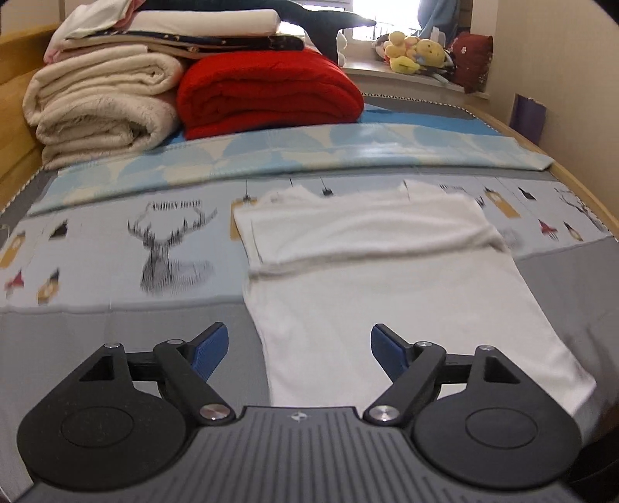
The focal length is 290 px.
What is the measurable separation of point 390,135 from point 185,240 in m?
0.684

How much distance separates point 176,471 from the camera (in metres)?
0.040

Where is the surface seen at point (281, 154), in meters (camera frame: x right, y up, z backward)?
(-0.052, 0.261, -0.687)

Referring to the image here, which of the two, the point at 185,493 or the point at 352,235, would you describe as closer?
the point at 185,493

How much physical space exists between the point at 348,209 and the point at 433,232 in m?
0.165

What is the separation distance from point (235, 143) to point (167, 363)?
0.768 m

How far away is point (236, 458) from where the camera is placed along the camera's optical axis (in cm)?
4.5

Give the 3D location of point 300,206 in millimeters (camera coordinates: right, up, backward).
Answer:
(-4, 98, -529)

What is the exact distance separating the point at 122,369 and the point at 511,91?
6.058ft

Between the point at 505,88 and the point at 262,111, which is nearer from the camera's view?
the point at 262,111

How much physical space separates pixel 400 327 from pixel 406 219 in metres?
0.234

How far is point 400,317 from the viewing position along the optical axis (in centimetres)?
35.7

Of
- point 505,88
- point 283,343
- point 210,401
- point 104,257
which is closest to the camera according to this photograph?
point 210,401

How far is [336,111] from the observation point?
2.639ft

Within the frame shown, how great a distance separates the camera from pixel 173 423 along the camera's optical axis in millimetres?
53

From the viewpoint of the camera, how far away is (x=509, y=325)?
0.340m

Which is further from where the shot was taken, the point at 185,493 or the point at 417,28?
the point at 417,28

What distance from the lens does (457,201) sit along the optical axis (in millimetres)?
528

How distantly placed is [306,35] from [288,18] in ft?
0.338

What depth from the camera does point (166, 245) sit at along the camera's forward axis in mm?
456

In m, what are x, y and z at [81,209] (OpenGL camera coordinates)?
(-0.529, 0.118, -0.534)

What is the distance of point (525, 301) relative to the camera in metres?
0.369

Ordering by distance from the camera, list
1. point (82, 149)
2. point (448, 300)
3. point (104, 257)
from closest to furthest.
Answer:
point (448, 300)
point (104, 257)
point (82, 149)
